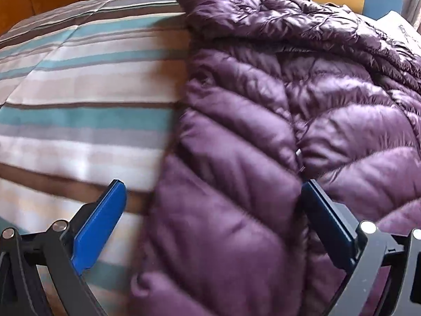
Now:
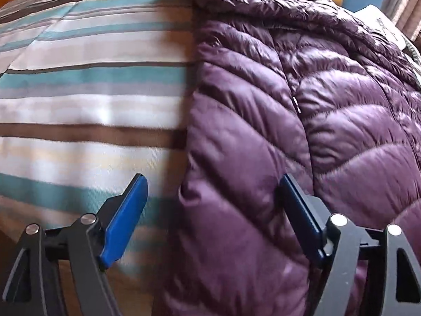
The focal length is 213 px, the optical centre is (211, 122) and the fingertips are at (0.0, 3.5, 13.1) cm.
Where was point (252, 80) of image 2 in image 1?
[244, 132]
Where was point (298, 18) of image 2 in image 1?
[311, 38]
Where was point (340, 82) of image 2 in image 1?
[358, 122]
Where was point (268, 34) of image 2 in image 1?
[275, 60]
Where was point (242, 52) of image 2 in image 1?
[238, 91]
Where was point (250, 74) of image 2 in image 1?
[240, 125]
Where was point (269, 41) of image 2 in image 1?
[275, 71]
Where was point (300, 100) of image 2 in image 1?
[305, 153]
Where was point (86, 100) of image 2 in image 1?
[67, 149]
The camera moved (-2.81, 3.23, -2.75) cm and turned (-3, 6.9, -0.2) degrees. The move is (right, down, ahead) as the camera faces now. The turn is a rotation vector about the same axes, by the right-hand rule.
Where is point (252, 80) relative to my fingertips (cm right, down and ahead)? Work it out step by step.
In image 1: (244, 132)
Lens distortion: small
Without the rotation = (244, 132) rotated by (3, -6.9, 0.2) degrees = (218, 121)
Parallax in y = 121 - 80 = 41 px
Pixels from centre = 121 - 122 = -1 px
Depth = (focal length * move down - pixels from centre * move ahead) / parallax = (213 * 3.23 - (-1) * (-2.75)) / 41 = (687.99 - 2.75) / 41 = 685.24 / 41 = 16.7 cm
Right of the camera ≈ 3.4 cm
Down from the camera ≈ -3.4 cm
From the fingertips = (right, down, depth) - fingertips = (3.4, -3.4, 16.7) - (0.0, 3.5, 13.1) = (3.4, -6.9, 3.6) cm
Is that point where the fingertips would close? no
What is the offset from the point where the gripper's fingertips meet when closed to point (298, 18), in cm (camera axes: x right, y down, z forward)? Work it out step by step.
In image 1: (311, 38)
Lens distortion: too large to triangulate
Depth by eye ≈ 23.6 cm
Right of the camera ≈ 11.4 cm
Down from the camera ≈ -13.5 cm
From the fingertips = (right, down, depth) - fingertips = (11.4, -13.5, 23.6) - (0.0, 3.5, 13.1) = (11.4, -17.0, 10.5) cm
Is that point where the fingertips would close? no
